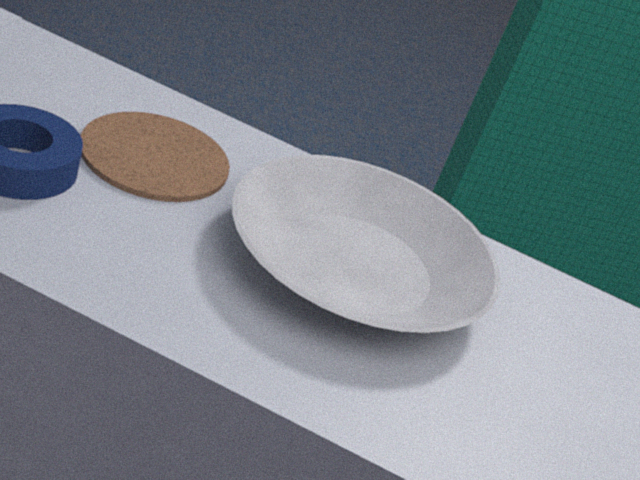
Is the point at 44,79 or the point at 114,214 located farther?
the point at 44,79

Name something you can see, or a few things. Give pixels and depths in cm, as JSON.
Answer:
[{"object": "plate", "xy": [366, 243], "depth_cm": 54.4}]

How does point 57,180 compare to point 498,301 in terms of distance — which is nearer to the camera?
point 57,180

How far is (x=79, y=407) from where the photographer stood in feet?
1.524

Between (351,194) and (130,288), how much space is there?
0.164 metres

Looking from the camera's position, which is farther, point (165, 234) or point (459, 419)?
point (165, 234)

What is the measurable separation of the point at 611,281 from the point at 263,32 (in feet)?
5.986

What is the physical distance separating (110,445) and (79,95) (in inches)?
9.01

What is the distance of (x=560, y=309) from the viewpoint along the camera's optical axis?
55.8 centimetres

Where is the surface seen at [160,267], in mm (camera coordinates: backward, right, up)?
(-477, -81, -14)

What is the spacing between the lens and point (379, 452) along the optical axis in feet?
1.381

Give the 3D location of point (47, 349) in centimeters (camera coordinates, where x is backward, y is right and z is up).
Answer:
(-45.3, -13.1, -5.2)

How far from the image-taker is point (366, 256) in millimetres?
533

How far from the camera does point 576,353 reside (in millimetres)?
527

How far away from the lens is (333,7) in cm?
378.7

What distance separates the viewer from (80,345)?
1.456ft

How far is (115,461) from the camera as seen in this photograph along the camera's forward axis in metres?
0.474

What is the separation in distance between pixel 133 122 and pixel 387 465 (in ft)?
0.891
